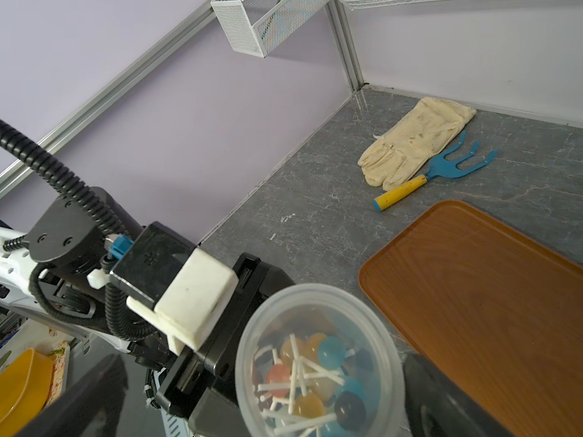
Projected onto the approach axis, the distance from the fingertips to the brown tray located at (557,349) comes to 17 cm.
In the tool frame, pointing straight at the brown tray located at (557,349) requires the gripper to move down.
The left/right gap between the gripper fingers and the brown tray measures 34 cm right.
